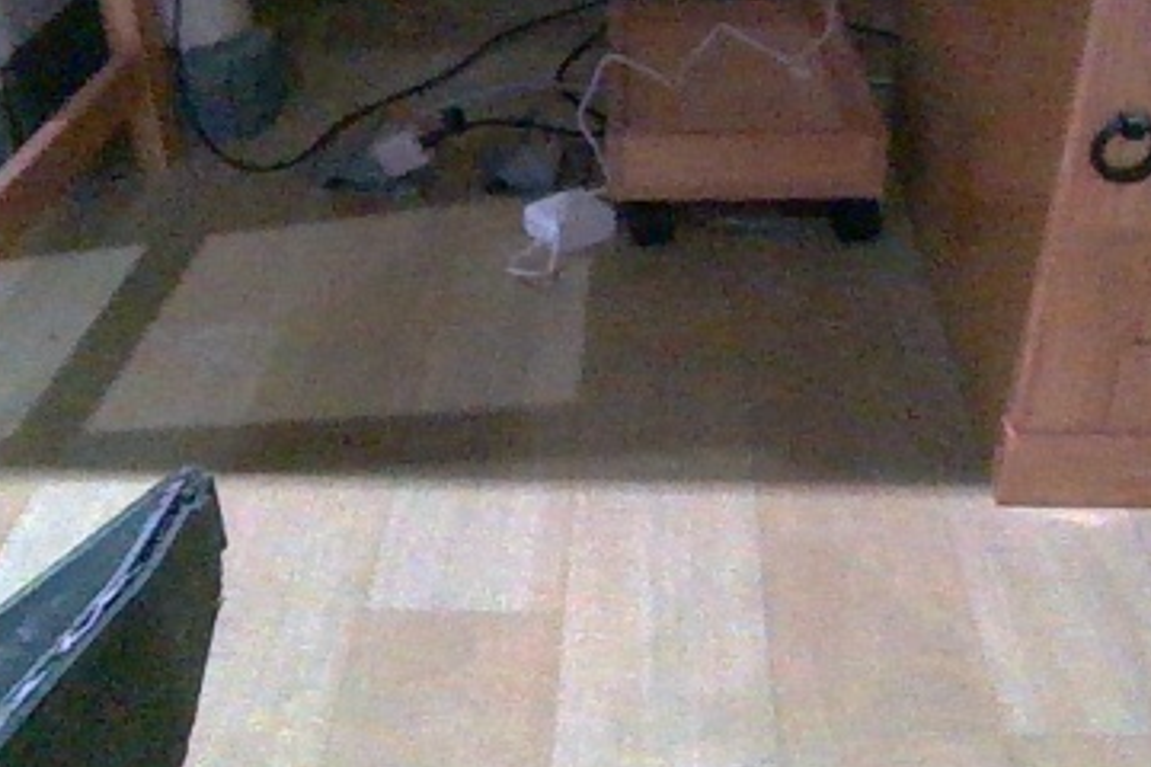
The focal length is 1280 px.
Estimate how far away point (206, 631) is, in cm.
9.8
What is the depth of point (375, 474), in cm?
91.6
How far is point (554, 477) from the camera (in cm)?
91.1
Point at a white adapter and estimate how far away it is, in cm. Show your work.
Position in the image: (570, 222)
Edge pixels: (527, 233), (613, 208)
Size in pixels = √((613 − 527)² + (233 − 208)²) = 90 px
True size ≈ 8.2 cm
Depth = focal length × true size / size in pixels = 1280 × 8.2 / 90 = 116.6 cm
